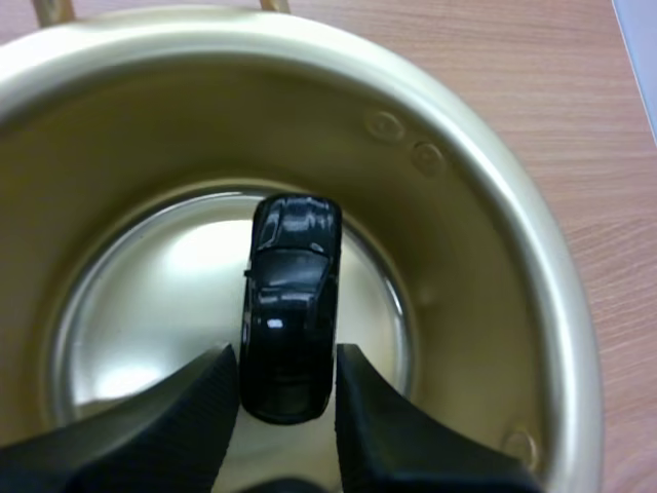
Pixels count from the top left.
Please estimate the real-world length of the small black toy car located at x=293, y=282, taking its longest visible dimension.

6.5 centimeters

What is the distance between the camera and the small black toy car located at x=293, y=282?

10.6 centimeters

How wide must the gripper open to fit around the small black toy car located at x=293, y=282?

2.5 centimeters

